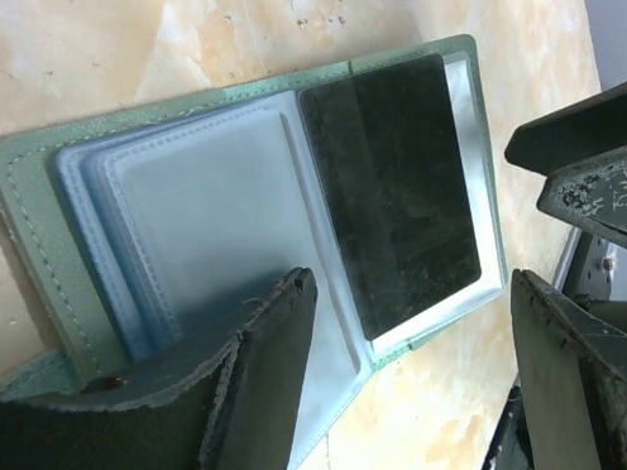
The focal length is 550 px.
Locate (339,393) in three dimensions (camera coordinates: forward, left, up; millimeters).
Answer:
(170, -9, -48)

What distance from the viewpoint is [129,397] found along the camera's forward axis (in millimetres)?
72

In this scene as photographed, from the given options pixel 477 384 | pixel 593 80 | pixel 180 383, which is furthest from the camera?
pixel 593 80

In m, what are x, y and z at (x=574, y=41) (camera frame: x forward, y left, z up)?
(0.400, -0.207, 0.155)

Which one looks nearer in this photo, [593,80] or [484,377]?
[484,377]

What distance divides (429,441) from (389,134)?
13.3 cm

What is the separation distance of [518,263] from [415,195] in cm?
15.7

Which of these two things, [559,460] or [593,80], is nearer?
[559,460]

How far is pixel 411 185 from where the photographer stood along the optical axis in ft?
0.58

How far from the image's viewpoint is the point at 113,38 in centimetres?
12.8

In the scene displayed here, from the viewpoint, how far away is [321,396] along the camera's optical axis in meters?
0.16

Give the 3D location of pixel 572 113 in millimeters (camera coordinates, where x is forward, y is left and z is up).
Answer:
(170, -87, 41)

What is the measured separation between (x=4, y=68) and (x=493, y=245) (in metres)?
0.16

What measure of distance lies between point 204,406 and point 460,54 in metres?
0.14

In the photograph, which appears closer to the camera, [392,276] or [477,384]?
[392,276]

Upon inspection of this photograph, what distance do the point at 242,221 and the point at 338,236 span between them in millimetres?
37

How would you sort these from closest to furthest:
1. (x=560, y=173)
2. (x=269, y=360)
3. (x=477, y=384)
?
(x=269, y=360) → (x=560, y=173) → (x=477, y=384)

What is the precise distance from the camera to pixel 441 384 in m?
0.23

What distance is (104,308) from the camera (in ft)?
0.41

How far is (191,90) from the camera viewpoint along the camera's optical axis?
14.2 centimetres

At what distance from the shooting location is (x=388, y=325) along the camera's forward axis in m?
0.18

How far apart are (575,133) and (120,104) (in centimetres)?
13.8

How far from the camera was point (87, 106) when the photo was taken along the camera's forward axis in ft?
0.41
